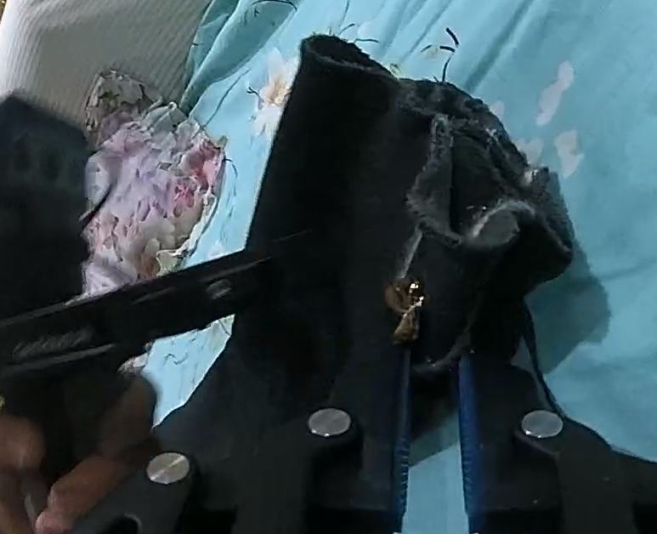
Prompt: Guess how far the dark pants @ (351, 222) is from the lens. Round it. Reply in plain English.
Response: Its depth is about 15 cm.

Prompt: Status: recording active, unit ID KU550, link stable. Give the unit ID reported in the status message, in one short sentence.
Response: The unit ID is KU550.

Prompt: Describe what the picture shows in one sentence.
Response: Black grippers, one of them held by a hand, are around a black garment with a brass-colored zipper pull on a light blue floral sheet, with a ruffled floral cloth nearby.

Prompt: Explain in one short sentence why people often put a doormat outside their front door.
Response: It lets people wipe dirt off their shoes before coming inside.

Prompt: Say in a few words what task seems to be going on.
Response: Handling a black garment, possibly its zipper

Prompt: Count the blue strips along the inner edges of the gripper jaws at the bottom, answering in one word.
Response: Two

